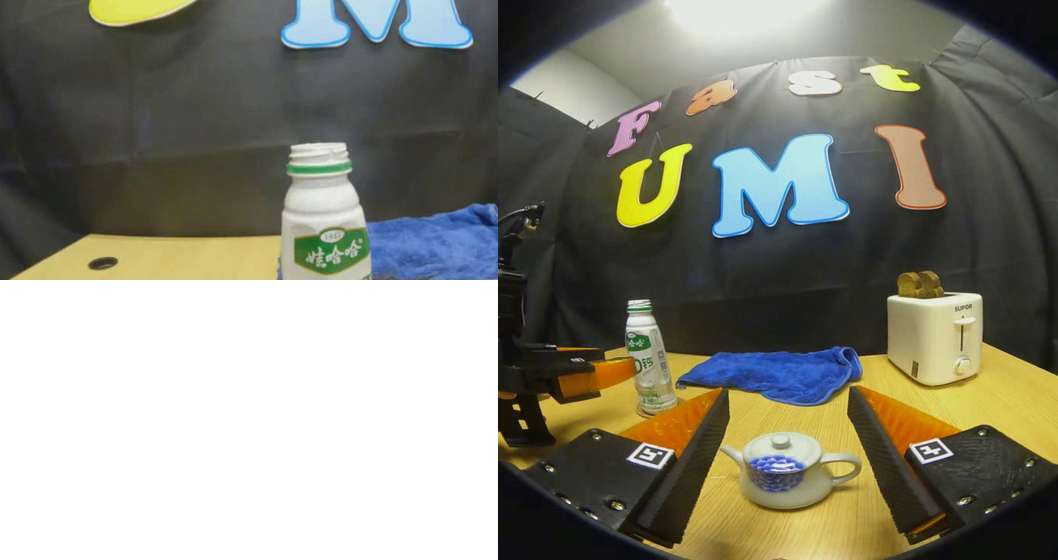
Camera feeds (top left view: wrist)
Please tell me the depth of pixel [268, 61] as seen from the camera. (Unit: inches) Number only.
18.3

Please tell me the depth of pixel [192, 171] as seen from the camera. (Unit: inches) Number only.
19.8

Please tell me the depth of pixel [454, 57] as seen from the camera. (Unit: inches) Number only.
16.8

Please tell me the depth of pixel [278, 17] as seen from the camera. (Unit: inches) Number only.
18.1

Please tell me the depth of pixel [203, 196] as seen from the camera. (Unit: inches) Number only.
20.0

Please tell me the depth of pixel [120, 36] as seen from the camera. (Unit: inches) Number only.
19.3

